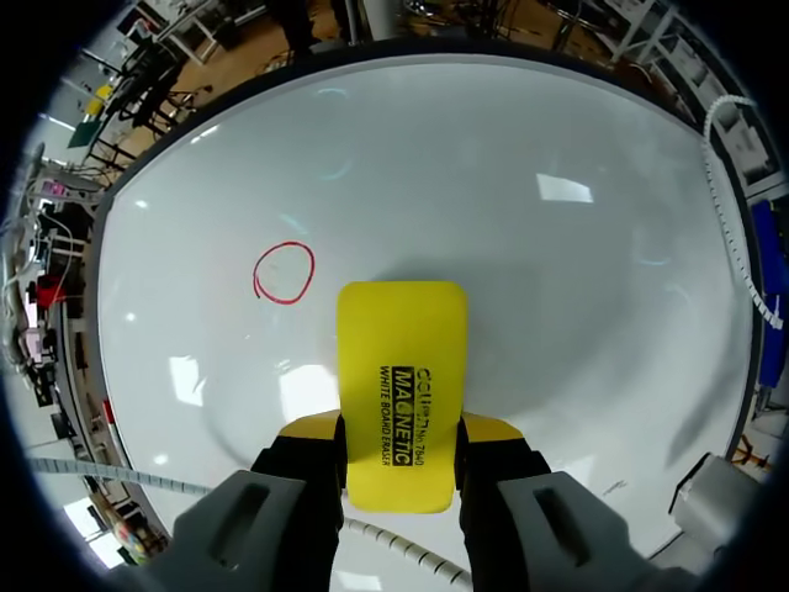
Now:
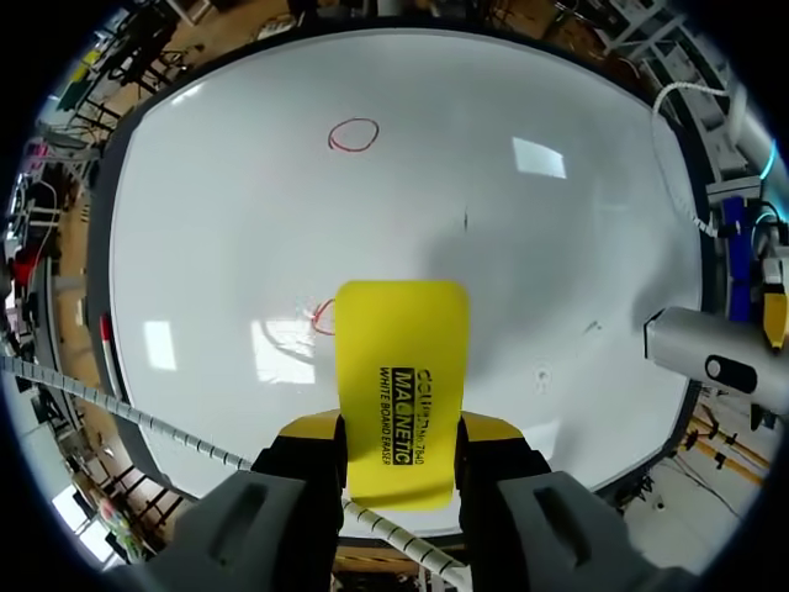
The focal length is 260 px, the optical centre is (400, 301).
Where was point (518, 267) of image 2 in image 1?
hidden
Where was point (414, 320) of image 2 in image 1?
moved
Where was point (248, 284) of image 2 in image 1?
[208, 445]
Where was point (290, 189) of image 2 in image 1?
[221, 353]
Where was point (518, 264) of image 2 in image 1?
hidden
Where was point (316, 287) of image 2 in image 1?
hidden
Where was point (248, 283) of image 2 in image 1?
[208, 444]
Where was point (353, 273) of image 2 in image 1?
hidden
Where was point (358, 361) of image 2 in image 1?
moved
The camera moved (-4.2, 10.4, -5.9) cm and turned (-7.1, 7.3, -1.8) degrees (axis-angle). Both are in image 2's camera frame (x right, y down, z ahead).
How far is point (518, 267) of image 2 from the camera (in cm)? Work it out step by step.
Match in image 1: hidden, so can't triangulate
Estimated depth ~ 18.9 cm
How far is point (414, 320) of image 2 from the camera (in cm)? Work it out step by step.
Match in image 1: it moved, so can't triangulate
Estimated depth ~ 8.7 cm
